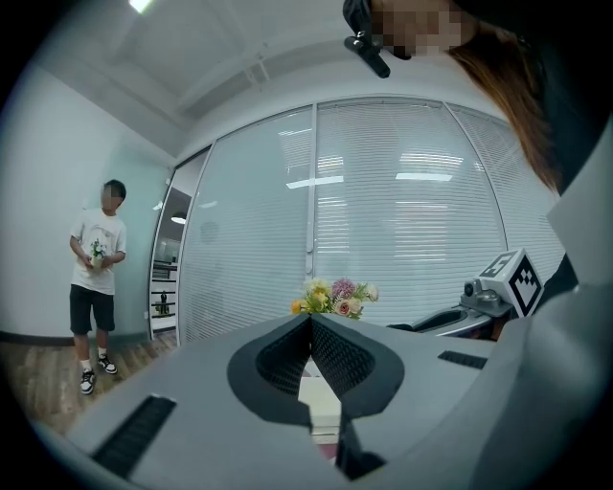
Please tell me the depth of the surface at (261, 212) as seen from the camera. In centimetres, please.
I'd estimate 80 centimetres.
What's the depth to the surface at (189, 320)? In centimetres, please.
Its depth is about 83 centimetres.
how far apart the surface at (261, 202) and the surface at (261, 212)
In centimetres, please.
The distance is about 7 centimetres.
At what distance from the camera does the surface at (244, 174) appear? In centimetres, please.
Roughly 92 centimetres.
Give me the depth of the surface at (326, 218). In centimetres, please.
Estimated at 68 centimetres.
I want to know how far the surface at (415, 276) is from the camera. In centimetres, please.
Maybe 52 centimetres.
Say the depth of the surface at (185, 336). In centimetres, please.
Roughly 82 centimetres.
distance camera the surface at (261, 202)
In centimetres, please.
Estimated at 82 centimetres.
